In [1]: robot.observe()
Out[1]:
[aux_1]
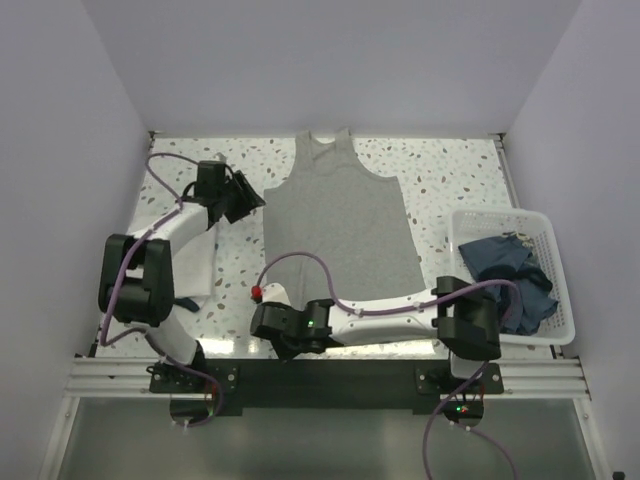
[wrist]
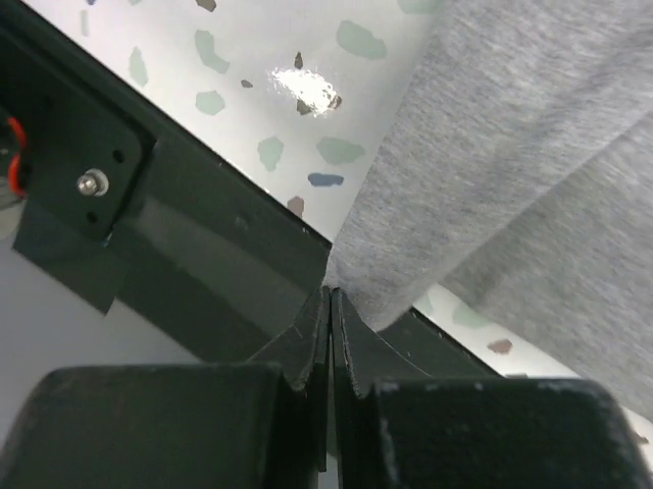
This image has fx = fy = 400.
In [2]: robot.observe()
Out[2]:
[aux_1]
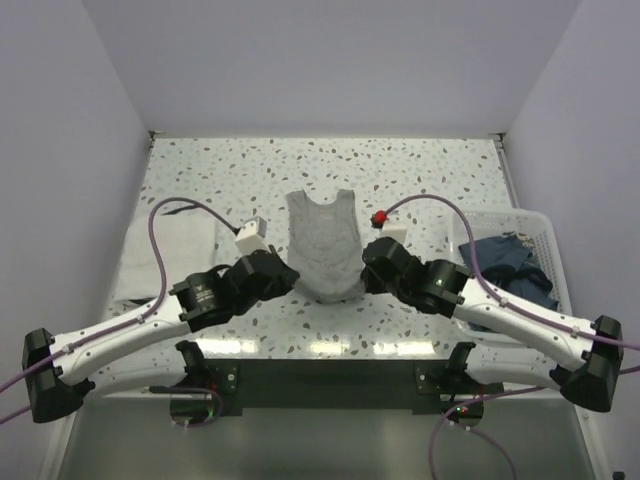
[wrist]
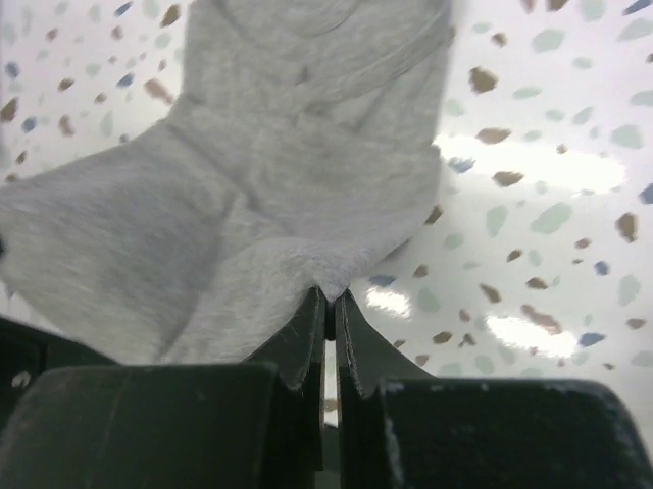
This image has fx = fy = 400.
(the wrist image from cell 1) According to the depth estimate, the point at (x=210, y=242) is twenty centimetres from the camera.
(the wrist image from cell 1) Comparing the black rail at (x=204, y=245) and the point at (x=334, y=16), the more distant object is the black rail at (x=204, y=245).
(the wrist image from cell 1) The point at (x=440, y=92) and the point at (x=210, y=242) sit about thirteen centimetres from each other.
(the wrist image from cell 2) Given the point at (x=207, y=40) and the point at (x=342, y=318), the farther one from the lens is the point at (x=207, y=40).
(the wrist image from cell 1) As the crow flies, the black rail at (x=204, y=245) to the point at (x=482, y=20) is sixteen centimetres.
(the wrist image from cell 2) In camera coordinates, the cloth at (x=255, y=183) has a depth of thirty-one centimetres.
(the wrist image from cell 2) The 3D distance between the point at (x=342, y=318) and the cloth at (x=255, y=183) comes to twenty-two centimetres.
